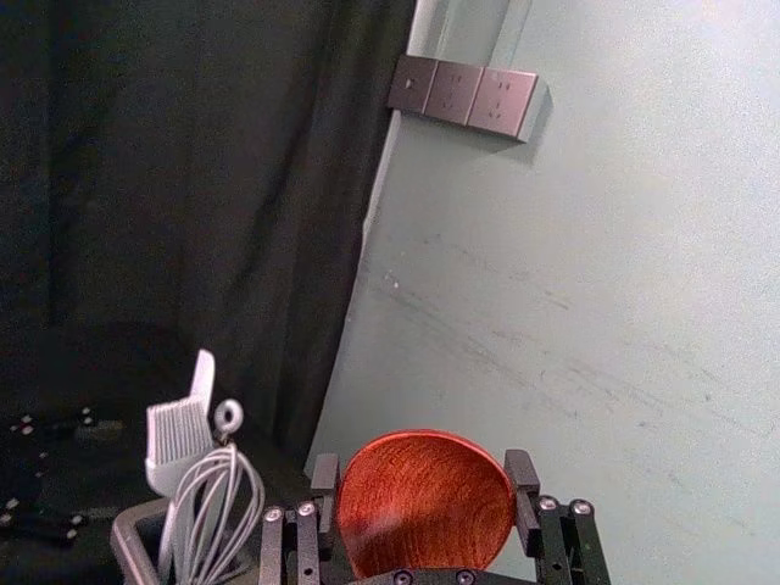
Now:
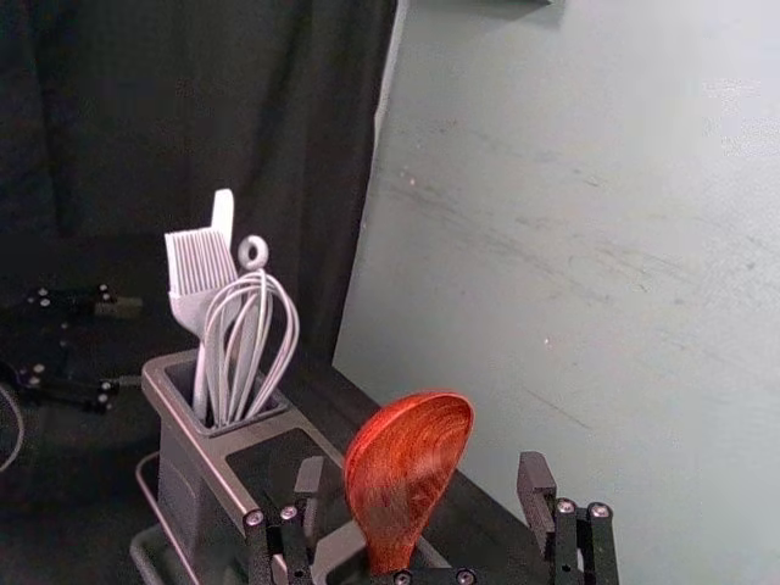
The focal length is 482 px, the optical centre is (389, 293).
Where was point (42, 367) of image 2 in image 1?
[15, 502]
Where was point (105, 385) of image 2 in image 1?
[76, 519]
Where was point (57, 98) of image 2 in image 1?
[66, 204]
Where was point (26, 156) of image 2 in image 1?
[29, 256]
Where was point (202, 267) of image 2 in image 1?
[180, 437]
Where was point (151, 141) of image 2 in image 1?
[150, 242]
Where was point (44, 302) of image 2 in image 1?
[26, 430]
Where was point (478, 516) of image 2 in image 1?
out of view
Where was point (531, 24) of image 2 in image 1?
[507, 158]
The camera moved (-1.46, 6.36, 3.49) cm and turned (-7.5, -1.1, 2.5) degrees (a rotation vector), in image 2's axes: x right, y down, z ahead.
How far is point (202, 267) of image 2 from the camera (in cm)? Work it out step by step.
Match in image 1: (180, 437)
Lens distortion: small
Without the rotation = (180, 437) rotated by (7.5, 1.1, -2.5) degrees = (202, 378)
Disparity in y = 378 − 267 = 111 px
Pixels from centre = 378 − 293 = 85 px
Depth = (focal length × move down − pixels from centre × move ahead) ÷ disparity = (482 × 6.36 − 85 × 3.49) ÷ 111 = (3065.52 − 296.65) ÷ 111 = 2768.87 ÷ 111 = 24.9 cm
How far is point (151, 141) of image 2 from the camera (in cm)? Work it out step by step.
Match in image 1: (150, 242)
Lens distortion: small
Without the rotation = (150, 242) rotated by (7.5, 1.1, -2.5) degrees = (153, 188)
Disparity in y = 188 − 141 = 47 px
Pixels from centre = 188 − 293 = -105 px
Depth = (focal length × move down − pixels from centre × move ahead) ÷ disparity = (482 × 6.36 − (-105) × 3.49) ÷ 47 = (3065.52 − (-366.45)) ÷ 47 = 3431.97 ÷ 47 = 73.0 cm
